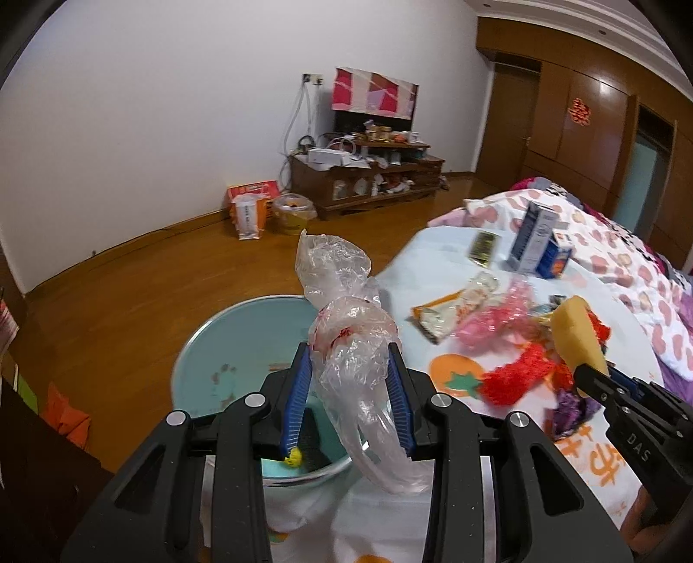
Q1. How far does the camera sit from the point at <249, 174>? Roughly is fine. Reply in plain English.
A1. The estimated depth of the point at <249, 174> from the camera is 1.8 m.

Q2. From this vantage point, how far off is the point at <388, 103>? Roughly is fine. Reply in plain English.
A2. The camera is separated from the point at <388, 103> by 1.9 m.

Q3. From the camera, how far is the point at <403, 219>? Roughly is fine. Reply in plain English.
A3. From the lens, the point at <403, 219> is about 2.1 m away.

